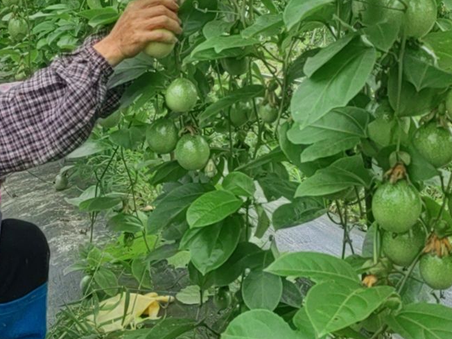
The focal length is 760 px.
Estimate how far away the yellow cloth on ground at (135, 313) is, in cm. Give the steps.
Edge pixels: (89, 322), (171, 297)
Real span ~ 20.8 cm
Apparent span = sqrt((171 - 89)**2 + (322 - 297)**2) = 86 px
Distance from the camera = focal length * real span / apparent span = 760 * 20.8 / 86 = 183.8 cm
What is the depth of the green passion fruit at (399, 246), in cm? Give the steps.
Edge pixels: (418, 225), (392, 264)
Real span ~ 4.7 cm
Apparent span = sqrt((418 - 392)**2 + (264 - 225)**2) = 47 px
Distance from the camera = focal length * real span / apparent span = 760 * 4.7 / 47 = 76.0 cm
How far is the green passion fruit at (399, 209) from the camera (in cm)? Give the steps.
Edge pixels: (398, 179), (398, 234)
Real span ~ 5.1 cm
Apparent span = 234 - 179 = 55 px
Distance from the camera = focal length * real span / apparent span = 760 * 5.1 / 55 = 70.5 cm
